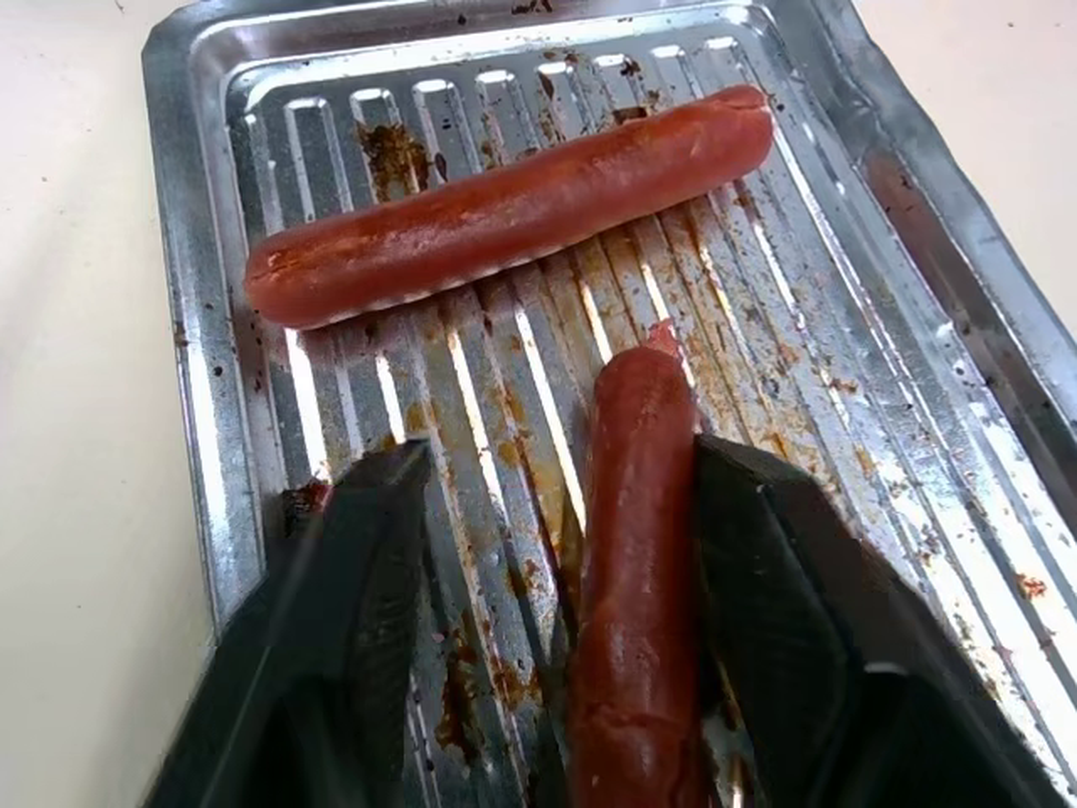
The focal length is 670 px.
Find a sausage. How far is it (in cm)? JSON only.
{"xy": [320, 273], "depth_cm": 10.4}
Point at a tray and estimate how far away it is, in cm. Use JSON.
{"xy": [872, 340], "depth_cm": 12.0}
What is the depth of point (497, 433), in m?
0.110
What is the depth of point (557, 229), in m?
0.116
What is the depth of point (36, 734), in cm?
9.1
